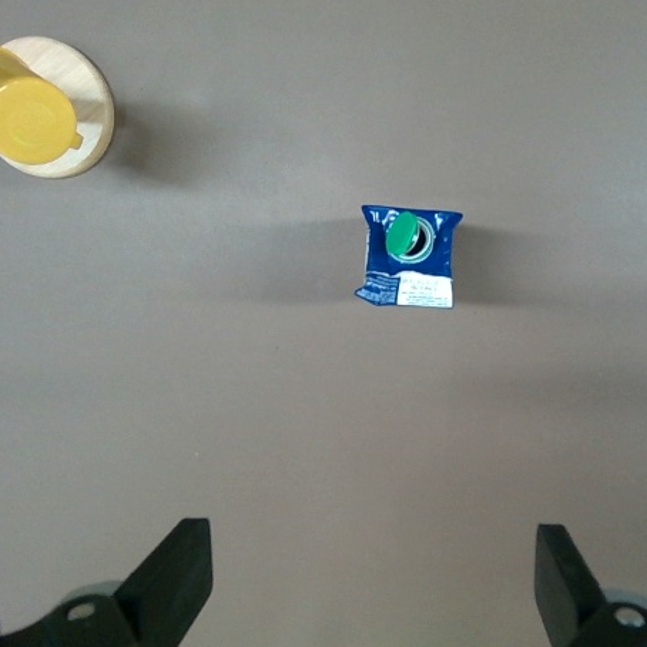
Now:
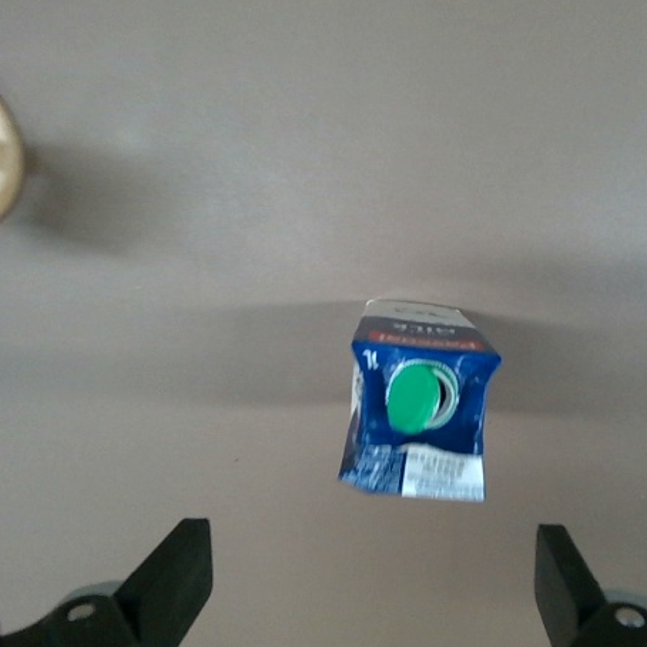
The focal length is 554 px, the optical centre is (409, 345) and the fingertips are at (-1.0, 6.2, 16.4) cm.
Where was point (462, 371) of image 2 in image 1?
[436, 222]
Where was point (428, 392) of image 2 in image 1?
[413, 234]
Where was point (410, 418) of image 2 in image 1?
[402, 252]
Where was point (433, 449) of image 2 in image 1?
[418, 274]
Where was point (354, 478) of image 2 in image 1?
[365, 293]
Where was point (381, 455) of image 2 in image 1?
[382, 280]
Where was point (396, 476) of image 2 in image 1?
[393, 293]
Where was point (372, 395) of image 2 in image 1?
[376, 239]
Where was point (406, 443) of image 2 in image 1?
[399, 272]
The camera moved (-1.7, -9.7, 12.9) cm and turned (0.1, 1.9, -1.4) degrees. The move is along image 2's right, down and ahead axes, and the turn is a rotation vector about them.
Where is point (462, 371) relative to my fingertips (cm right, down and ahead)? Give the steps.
Match in image 1: (436, 222)
Lens distortion: small
With the camera's turn undone = (436, 222) rotated by (-0.1, -1.9, 1.4) degrees = (421, 224)
Parallax in y = 224 - 371 = -147 px
Pixels from centre = 224 - 345 = -121 px
Depth = (focal length * move down - pixels from centre * move ahead) / parallax = (554 * (-9.7) - (-121) * 12.9) / (-147) = (-5373.8 - (-1560.9)) / (-147) = -3812.9 / (-147) = 25.9 cm
Right of the camera = (x - centre x) * depth / focal length = (462 - 409) * 25.9 / 554 = 2.5 cm
Down from the camera = (y - centre y) * depth / focal length = (371 - 345) * 25.9 / 554 = 1.2 cm
Offset = (right, down, depth) - fingertips = (2.5, 1.2, 25.9) - (-1.0, 6.2, 16.4) = (3.5, -5.0, 9.5) cm
Between the fingers? no
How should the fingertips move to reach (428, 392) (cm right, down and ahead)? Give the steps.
Match in image 1: (413, 234)
Lens distortion: small
With the camera's turn undone = (413, 234) rotated by (-0.1, -1.9, 1.4) degrees = (397, 235)
Parallax in y = 235 - 392 = -157 px
Pixels from centre = 235 - 345 = -110 px
Depth = (focal length * move down - pixels from centre * move ahead) / parallax = (554 * (-9.7) - (-110) * 12.9) / (-157) = (-5373.8 - (-1419)) / (-157) = -3954.8 / (-157) = 25.2 cm
Right of the camera = (x - centre x) * depth / focal length = (428 - 409) * 25.2 / 554 = 0.9 cm
Down from the camera = (y - centre y) * depth / focal length = (392 - 345) * 25.2 / 554 = 2.1 cm
Offset = (right, down, depth) - fingertips = (0.9, 2.1, 25.2) - (-1.0, 6.2, 16.4) = (1.9, -4.1, 8.8) cm
Between the fingers? no
